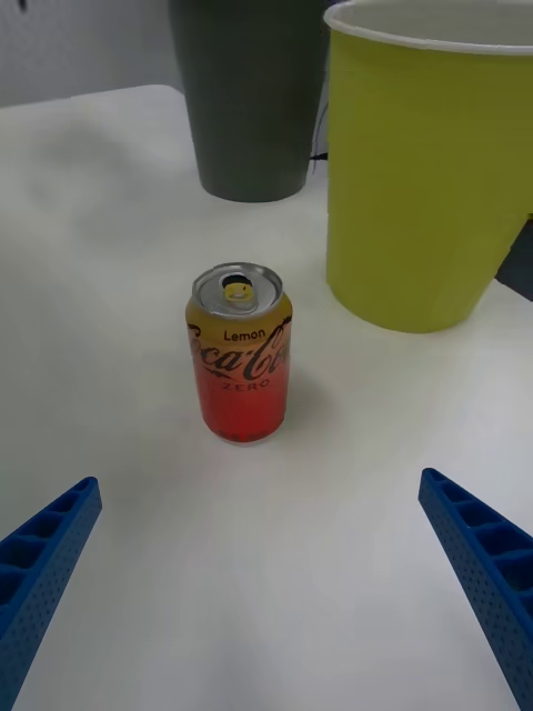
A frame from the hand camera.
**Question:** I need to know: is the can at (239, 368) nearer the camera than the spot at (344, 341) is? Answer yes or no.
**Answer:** Yes

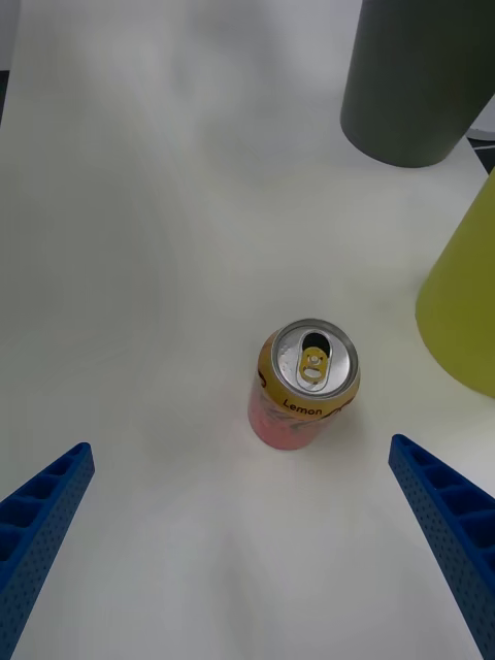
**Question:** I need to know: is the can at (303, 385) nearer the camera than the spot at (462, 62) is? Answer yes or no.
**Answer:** Yes

